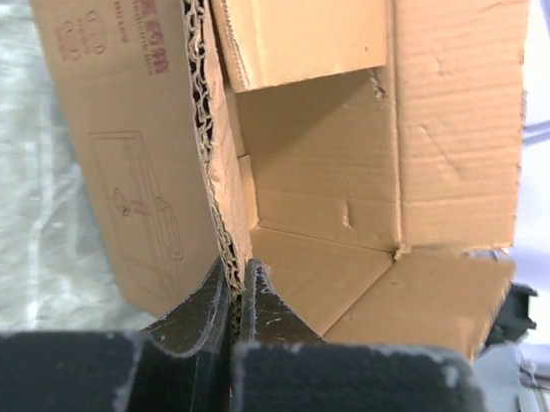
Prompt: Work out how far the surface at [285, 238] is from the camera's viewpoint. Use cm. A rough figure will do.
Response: 41 centimeters, roughly.

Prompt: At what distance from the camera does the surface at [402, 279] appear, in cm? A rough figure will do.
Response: Somewhere near 32 centimeters.

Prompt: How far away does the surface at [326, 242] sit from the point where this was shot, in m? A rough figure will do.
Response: Somewhere near 0.39 meters.

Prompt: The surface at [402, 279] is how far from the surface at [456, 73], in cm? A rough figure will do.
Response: Close to 16 centimeters.

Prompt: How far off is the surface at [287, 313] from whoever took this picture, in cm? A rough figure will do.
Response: Roughly 9 centimeters from the viewpoint.

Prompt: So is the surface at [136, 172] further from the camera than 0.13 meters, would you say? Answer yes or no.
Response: Yes

